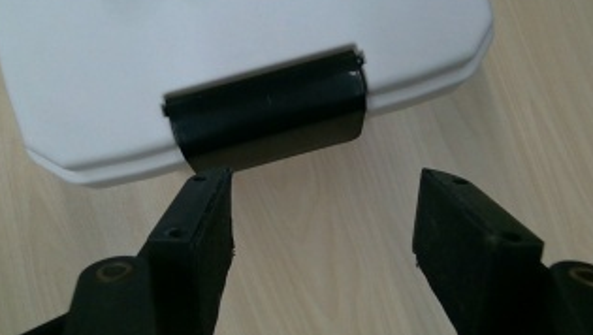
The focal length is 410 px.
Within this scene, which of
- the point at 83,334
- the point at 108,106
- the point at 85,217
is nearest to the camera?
the point at 83,334

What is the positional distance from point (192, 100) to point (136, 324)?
0.093m

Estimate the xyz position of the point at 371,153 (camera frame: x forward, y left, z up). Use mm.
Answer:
(287, -52, 10)

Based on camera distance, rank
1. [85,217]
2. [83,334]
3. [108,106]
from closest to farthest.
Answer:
[83,334]
[108,106]
[85,217]

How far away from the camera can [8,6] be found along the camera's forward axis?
0.136m

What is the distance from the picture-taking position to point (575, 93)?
0.977 ft

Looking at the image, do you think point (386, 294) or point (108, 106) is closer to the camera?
point (108, 106)

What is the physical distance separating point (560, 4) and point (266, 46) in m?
0.269

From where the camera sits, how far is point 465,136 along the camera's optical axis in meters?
0.292

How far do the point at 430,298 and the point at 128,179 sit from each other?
22.2 cm

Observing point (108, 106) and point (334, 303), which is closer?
point (108, 106)

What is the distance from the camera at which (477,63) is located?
15.2 cm

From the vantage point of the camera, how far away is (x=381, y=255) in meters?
0.284

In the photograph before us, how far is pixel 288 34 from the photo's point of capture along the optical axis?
0.140 m

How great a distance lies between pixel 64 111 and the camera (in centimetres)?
13.5

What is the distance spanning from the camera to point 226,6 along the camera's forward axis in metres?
0.140

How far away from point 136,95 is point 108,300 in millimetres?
91

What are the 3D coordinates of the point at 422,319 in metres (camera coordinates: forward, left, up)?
(0.284, -0.087, -0.105)

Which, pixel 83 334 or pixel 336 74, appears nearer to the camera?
pixel 83 334

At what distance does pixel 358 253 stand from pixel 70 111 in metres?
0.205

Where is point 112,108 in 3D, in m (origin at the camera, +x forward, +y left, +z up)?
(0.135, 0.062, 0.020)

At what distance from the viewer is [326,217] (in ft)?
0.928

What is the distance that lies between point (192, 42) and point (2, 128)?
0.708ft
